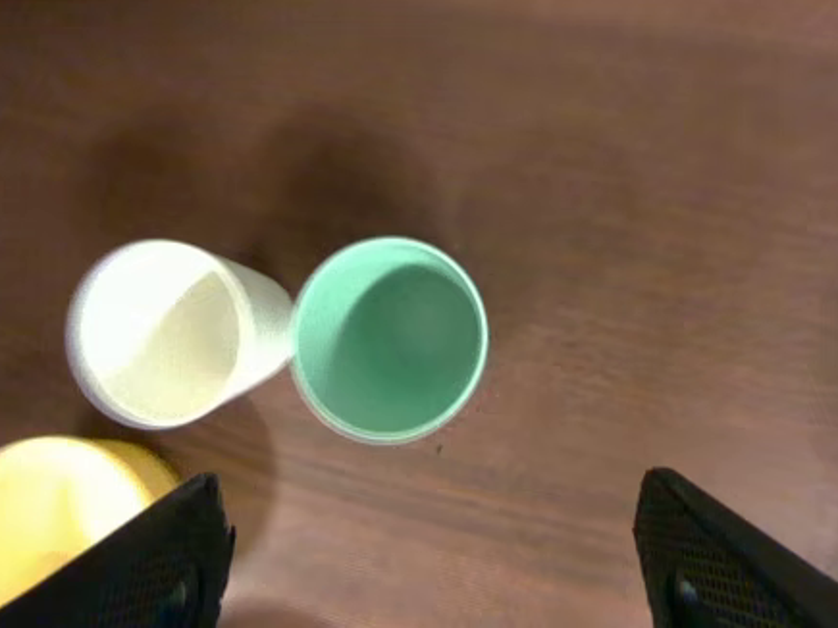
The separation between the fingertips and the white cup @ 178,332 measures 0.249 m.
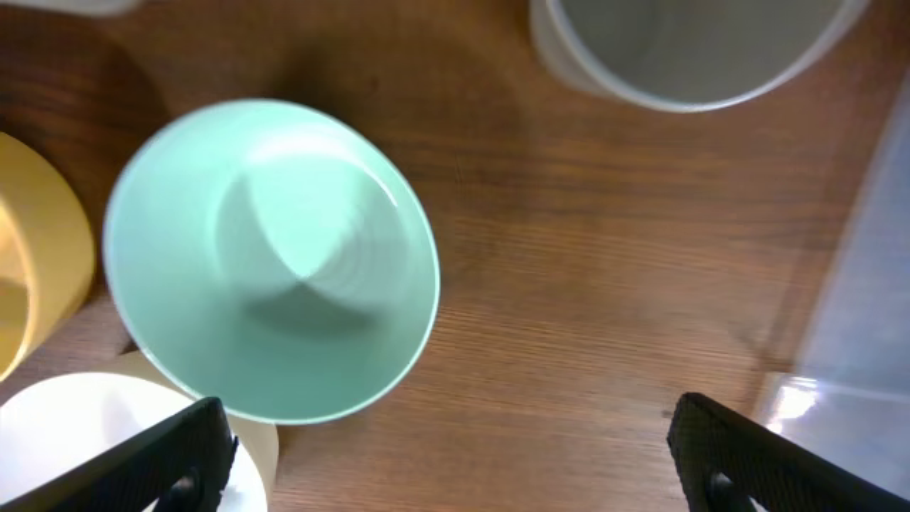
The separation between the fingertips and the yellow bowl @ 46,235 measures 0.181 m.
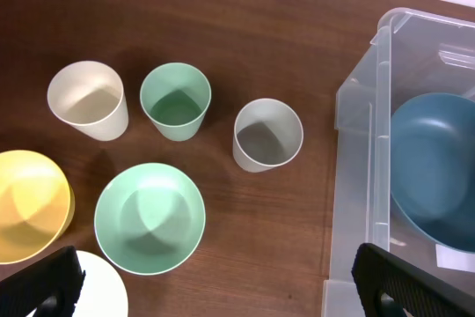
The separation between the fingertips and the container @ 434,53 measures 0.388 m.
